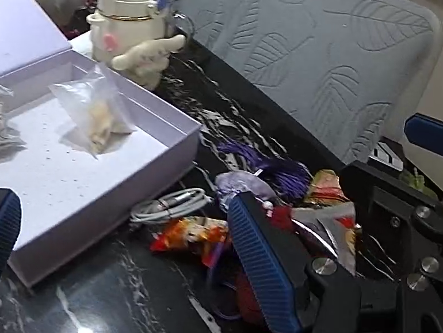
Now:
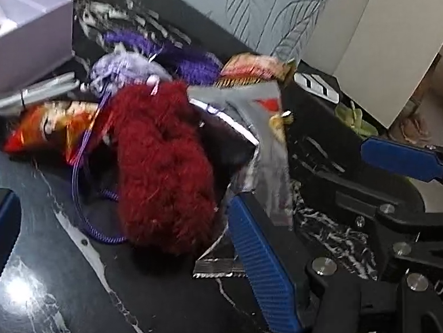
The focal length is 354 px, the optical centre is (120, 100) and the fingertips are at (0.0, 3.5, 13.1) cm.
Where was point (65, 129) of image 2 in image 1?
[204, 240]
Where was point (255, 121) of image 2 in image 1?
[335, 237]
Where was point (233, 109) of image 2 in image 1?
[321, 228]
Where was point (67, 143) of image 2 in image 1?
[204, 250]
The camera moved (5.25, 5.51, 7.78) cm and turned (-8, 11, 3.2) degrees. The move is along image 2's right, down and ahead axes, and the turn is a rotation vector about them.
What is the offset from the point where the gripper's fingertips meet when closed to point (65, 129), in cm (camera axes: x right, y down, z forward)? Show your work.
Same point in image 1: (204, 240)
Lens distortion: too large to triangulate
Estimated depth ≈ 20.8 cm
Right of the camera = (x - centre x) × depth / focal length = (65 - 120) × 20.8 / 354 = -3.2 cm
Down from the camera = (y - centre y) × depth / focal length = (129 - 100) × 20.8 / 354 = 1.7 cm
From the fingertips = (right, down, depth) - fingertips = (-3.2, 1.7, 20.8) - (0.0, 3.5, 13.1) = (-3.2, -1.8, 7.7) cm
Between the fingers? no
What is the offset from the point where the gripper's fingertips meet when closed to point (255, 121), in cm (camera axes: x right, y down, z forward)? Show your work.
Same point in image 1: (335, 237)
Lens distortion: too large to triangulate
Estimated depth ≈ 19.6 cm
Right of the camera ≈ 7.8 cm
Down from the camera ≈ 1.2 cm
From the fingertips = (right, down, depth) - fingertips = (7.8, 1.2, 19.6) - (0.0, 3.5, 13.1) = (7.8, -2.3, 6.5) cm
Between the fingers? no
